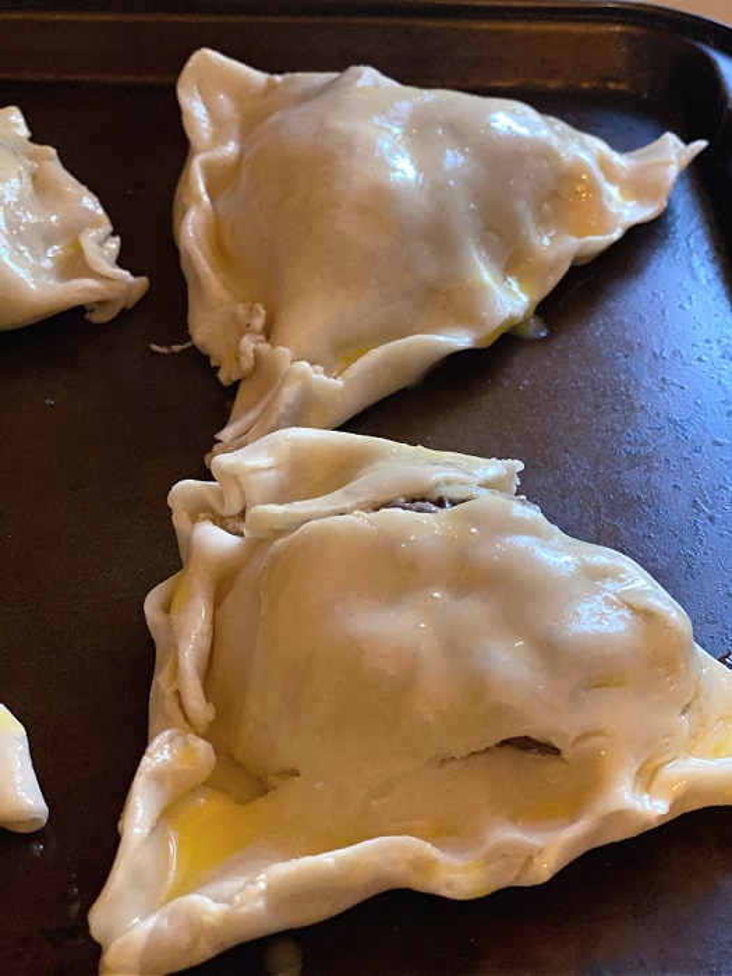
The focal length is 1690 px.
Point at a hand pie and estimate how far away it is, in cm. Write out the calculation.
Pixel: (379, 230)
Endpoints: (183, 268), (702, 147)
Size in pixels = sqrt((702 - 183)**2 + (268 - 147)**2) = 533 px
Real size ~ 13.0 cm
Distance from the camera = focal length * real size / size in pixels = 1690 * 13.0 / 533 = 41.2 cm
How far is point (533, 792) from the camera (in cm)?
32.1
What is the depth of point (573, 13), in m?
0.49
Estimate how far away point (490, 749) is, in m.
0.32
